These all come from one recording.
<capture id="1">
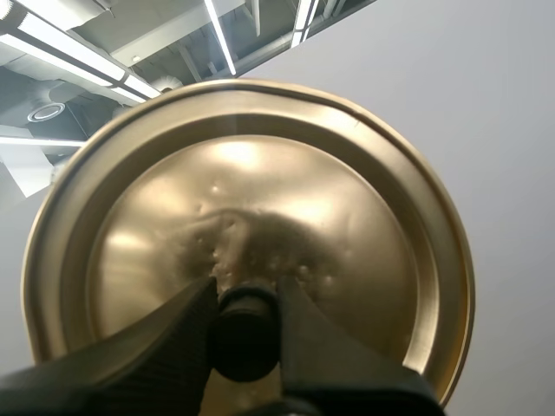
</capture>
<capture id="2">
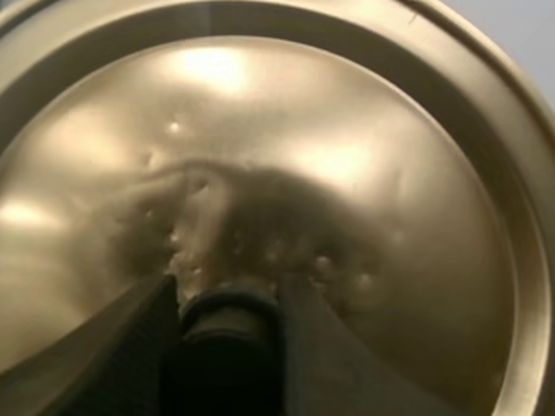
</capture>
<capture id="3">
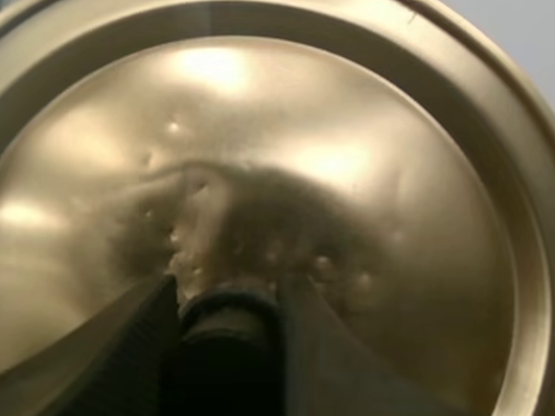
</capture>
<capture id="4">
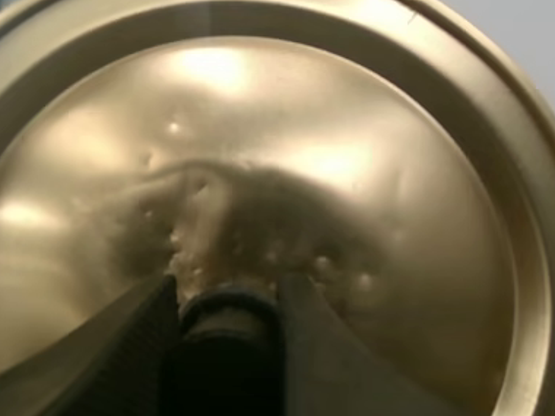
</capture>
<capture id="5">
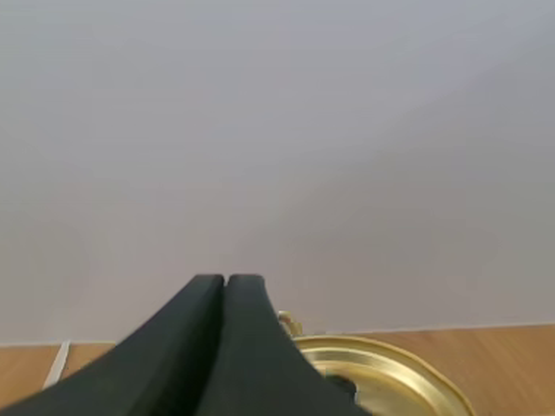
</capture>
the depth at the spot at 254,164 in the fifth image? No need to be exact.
approx. 488 millimetres
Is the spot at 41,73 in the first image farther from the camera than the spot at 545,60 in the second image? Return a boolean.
true
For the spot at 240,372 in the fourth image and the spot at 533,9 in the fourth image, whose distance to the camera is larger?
the spot at 533,9 in the fourth image
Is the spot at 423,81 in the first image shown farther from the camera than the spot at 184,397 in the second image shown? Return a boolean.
true
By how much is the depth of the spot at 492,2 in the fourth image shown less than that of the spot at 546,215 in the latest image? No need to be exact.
178 millimetres
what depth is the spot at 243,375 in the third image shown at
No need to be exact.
approx. 115 millimetres
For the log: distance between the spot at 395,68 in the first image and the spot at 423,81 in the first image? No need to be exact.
approx. 34 millimetres
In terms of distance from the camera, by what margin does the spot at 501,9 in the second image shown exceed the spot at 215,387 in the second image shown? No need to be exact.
approx. 237 millimetres
